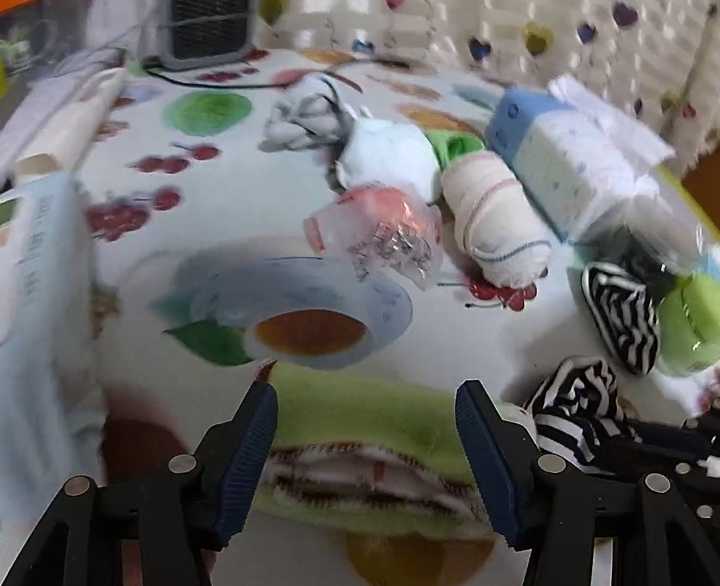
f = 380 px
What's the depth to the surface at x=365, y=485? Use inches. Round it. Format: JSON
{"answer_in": 5}
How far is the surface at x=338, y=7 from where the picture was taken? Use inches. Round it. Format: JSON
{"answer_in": 18}
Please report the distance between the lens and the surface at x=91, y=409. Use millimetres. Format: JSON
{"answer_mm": 115}
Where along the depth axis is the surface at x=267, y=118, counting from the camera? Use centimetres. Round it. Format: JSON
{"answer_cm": 29}
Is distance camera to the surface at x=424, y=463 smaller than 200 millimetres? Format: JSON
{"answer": true}
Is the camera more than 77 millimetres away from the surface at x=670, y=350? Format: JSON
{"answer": true}
